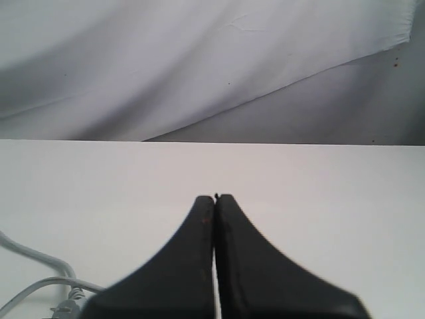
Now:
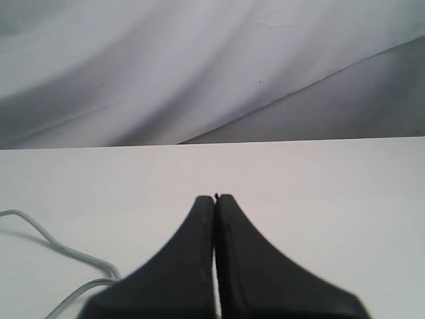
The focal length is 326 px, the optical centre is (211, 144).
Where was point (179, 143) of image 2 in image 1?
[145, 140]
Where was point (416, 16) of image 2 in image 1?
[378, 31]
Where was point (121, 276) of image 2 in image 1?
[76, 274]
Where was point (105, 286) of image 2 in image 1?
[58, 285]
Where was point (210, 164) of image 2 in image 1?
[175, 163]
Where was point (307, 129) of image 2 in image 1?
[272, 133]
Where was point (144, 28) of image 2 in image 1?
[113, 20]
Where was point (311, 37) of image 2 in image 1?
[280, 43]
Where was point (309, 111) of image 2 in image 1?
[274, 115]
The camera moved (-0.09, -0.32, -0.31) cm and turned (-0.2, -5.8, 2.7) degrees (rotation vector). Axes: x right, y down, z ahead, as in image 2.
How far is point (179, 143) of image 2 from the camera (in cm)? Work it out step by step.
Same point in image 1: (145, 140)
Lens distortion: small
Corrected for the turn = (145, 140) rotated by (0.2, 5.8, -2.7) degrees = (179, 141)
Shift in y = 141 - 143 = -2 px, too small to triangulate
Depth by eye ≈ 88.2 cm
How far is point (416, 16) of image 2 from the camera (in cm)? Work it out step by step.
Same point in image 1: (378, 31)
Lens distortion: small
Corrected for the turn = (378, 31) rotated by (0.2, 5.8, -2.7) degrees = (416, 14)
Shift in y = 14 - 16 = -2 px, too small to triangulate
Depth by eye ≈ 85.6 cm
